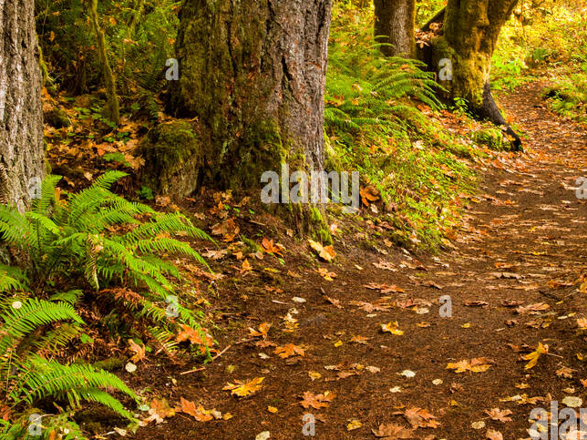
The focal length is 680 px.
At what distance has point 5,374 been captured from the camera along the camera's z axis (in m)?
3.43

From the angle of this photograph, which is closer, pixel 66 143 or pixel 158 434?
pixel 158 434

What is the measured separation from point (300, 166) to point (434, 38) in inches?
293

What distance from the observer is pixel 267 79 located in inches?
238

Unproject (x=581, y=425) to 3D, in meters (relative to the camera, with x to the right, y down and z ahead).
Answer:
(1.53, 1.09, 3.56)

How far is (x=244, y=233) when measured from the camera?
5.91 metres

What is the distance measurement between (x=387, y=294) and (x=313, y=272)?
2.21 feet

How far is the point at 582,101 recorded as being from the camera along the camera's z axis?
56.6ft

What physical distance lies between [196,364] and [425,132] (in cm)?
675

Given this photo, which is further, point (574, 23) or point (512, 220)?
point (574, 23)

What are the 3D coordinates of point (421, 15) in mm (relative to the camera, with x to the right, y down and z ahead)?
(3031, -4812, 16109)

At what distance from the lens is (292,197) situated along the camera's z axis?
6151mm

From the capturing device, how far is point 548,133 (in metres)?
15.5

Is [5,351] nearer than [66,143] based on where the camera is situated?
Yes

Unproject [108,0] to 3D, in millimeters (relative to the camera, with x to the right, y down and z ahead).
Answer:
(-2146, -2543, 8006)

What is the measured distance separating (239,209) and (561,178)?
7300 millimetres

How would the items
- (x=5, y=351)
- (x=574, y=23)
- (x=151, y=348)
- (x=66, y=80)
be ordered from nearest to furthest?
(x=5, y=351) → (x=151, y=348) → (x=66, y=80) → (x=574, y=23)

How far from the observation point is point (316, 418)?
395 cm

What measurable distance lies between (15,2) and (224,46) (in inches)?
82.4

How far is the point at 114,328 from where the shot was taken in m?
4.38

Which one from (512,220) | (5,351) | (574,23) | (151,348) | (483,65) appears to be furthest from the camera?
(574,23)

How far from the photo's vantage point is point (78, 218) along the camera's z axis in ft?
15.0

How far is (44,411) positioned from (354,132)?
5824 mm
